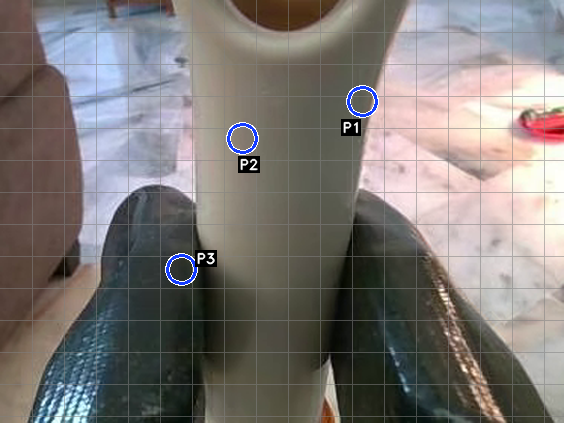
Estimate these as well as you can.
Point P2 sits 6.7 cm from the camera.
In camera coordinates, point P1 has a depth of 6.8 cm.
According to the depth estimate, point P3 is 7.7 cm from the camera.
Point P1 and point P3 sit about 3.0 cm from each other.
